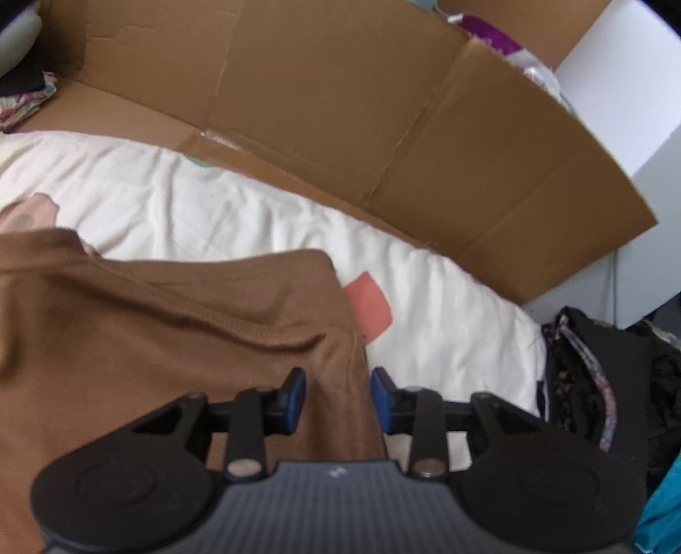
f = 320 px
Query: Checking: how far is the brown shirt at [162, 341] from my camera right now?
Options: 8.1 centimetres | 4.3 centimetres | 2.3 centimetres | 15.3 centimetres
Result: 15.3 centimetres
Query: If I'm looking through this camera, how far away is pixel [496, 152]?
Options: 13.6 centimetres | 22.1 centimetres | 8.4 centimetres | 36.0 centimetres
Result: 22.1 centimetres
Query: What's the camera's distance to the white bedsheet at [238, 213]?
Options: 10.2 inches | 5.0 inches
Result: 10.2 inches
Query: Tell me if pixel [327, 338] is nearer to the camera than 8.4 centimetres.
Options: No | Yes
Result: No
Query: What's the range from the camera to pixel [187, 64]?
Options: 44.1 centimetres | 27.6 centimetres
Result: 27.6 centimetres
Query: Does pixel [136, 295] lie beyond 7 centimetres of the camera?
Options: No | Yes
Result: Yes
